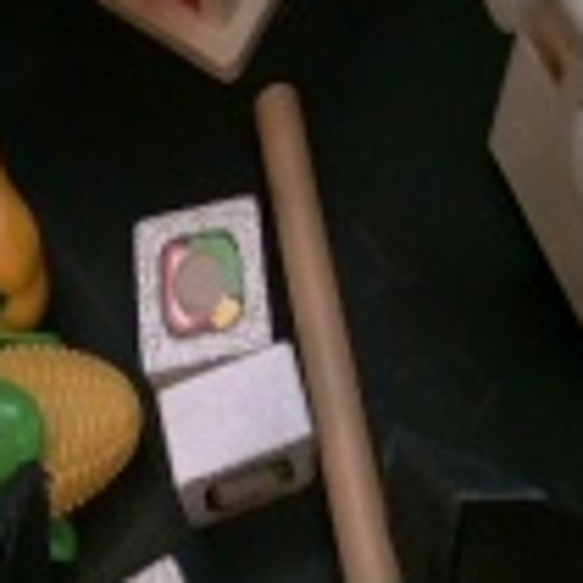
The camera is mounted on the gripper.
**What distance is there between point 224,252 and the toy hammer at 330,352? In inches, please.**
1.5 inches

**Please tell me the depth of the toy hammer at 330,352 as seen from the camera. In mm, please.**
254 millimetres

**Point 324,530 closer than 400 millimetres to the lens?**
yes

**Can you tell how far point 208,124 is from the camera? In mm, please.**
298 millimetres

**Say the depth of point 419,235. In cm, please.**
28.1 centimetres

